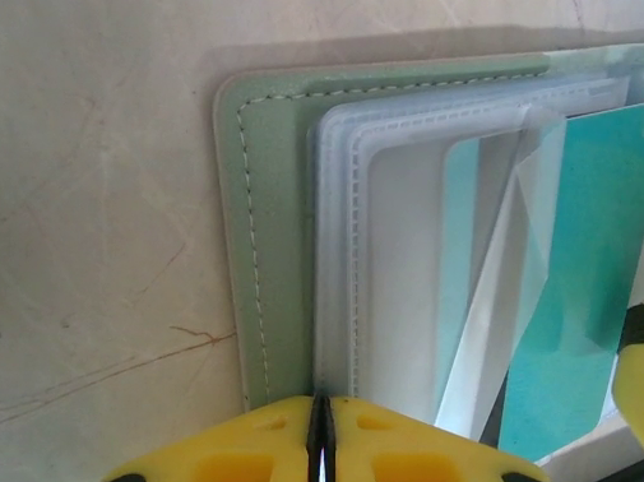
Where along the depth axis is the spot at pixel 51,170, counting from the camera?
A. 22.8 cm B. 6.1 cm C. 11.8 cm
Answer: B
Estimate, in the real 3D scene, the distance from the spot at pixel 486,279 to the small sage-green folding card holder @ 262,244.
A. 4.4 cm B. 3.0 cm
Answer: A
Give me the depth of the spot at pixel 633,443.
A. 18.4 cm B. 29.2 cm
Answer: A
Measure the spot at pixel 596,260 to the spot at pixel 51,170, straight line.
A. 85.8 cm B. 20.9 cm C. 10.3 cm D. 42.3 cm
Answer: C
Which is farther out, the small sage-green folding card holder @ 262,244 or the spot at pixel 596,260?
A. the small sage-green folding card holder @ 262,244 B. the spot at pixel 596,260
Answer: B
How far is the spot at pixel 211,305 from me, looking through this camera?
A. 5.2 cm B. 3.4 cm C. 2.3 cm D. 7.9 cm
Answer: D
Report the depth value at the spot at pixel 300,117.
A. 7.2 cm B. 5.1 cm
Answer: A
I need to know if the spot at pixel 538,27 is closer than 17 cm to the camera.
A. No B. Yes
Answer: B
